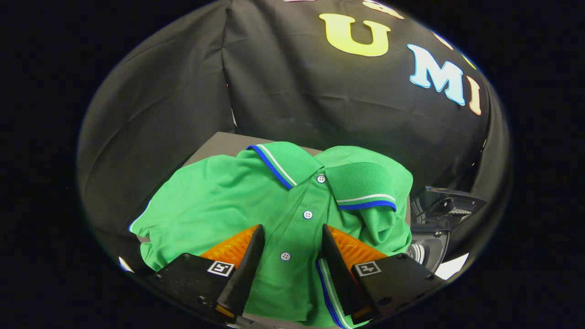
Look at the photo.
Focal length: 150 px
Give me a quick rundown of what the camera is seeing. A collared shirt lies spread out in front of the gripper's two jaws, on top of a greyish surface. Dark fabric hangs behind it with some colourful letters on it, and there's some dark equipment off to the right.
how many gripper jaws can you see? There are two gripper jaws in view.
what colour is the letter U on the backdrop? The U is yellow.
distance camera the green shirt at pixel <256, 201> 14.0cm
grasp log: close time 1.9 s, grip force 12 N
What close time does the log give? The close time is 1.9 s.
Under 100cm from the camera, pixel <320, 59>? yes
